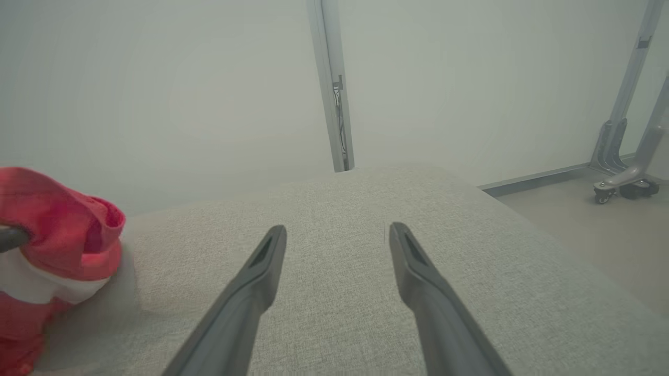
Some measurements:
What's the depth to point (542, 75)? 76.3 cm from the camera.
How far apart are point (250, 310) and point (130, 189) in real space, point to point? Roughly 84.7 cm in a straight line.
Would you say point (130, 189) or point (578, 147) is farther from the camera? I think point (578, 147).
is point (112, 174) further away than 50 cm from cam yes
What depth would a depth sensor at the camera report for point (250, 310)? Roughly 7.3 cm.
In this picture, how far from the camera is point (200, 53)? It's about 59.3 cm away.
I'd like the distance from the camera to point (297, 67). Roughly 64.5 cm.
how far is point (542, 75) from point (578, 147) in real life Just about 35.7 cm.
